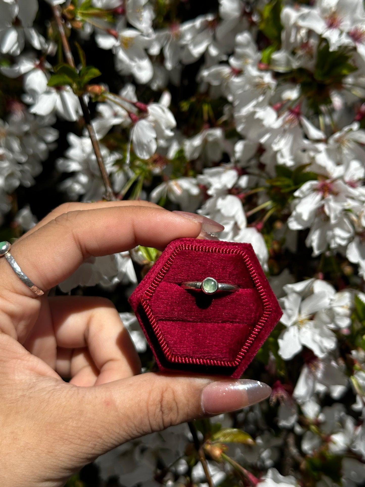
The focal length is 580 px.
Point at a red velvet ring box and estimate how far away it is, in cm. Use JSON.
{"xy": [204, 314], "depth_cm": 21.0}
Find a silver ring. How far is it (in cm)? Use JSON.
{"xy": [210, 286], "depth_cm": 20.1}
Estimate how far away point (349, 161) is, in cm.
27.8
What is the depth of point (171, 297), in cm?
20.9
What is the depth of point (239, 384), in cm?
21.4
